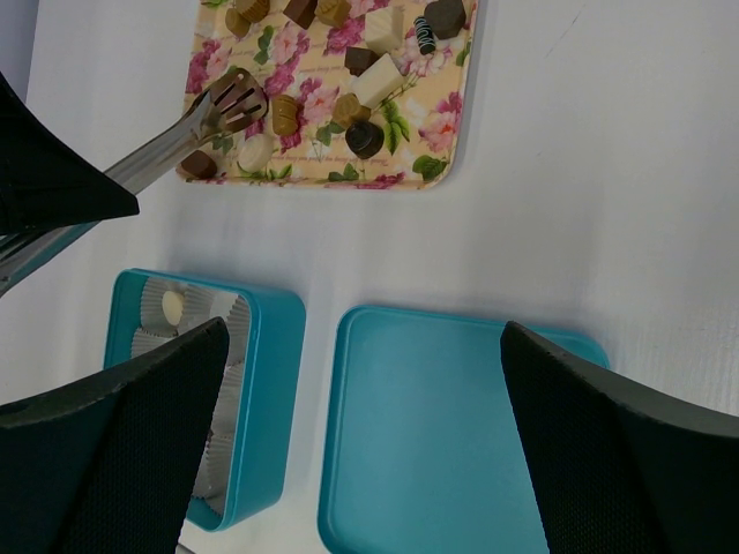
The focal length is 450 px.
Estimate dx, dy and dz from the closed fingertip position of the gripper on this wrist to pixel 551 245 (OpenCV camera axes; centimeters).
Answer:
(11.4, -3.7, 12.8)

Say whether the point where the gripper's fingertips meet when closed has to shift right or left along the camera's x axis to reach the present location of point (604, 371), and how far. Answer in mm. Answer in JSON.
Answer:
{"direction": "right", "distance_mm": 56}

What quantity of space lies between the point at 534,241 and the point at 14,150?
0.305 m

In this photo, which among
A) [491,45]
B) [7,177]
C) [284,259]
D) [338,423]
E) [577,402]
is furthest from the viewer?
[284,259]

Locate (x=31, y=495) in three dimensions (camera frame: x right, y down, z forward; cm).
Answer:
(-4.9, 3.2, 6.5)

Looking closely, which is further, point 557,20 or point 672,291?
point 557,20

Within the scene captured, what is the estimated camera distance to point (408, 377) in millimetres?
320

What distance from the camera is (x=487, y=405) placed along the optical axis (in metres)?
0.290

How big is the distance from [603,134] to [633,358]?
0.131 m

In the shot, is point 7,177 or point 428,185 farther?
point 428,185

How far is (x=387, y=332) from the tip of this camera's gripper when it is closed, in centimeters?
18.3

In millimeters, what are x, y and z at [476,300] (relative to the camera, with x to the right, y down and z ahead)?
(69, 16, 299)

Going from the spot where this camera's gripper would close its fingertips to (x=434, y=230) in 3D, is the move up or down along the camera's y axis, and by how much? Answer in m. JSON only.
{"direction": "up", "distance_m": 0.050}

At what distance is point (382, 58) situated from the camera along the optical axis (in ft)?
1.064

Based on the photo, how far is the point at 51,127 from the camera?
2.055 ft

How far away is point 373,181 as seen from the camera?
1.122ft

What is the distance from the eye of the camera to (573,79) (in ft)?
0.908

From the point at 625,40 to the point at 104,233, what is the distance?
549 mm

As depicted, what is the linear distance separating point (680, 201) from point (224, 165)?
365 millimetres

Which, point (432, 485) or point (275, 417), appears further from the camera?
point (275, 417)

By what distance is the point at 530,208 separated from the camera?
0.285m

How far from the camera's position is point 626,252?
256 mm

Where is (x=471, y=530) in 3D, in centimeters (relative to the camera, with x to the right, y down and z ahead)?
(6.5, 16.4, 29.0)

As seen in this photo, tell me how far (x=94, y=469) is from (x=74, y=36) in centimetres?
73.7

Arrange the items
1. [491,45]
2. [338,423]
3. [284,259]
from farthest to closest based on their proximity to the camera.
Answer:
[284,259] → [338,423] → [491,45]

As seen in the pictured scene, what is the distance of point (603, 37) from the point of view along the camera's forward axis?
27.0 cm

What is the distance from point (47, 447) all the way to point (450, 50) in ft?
1.077
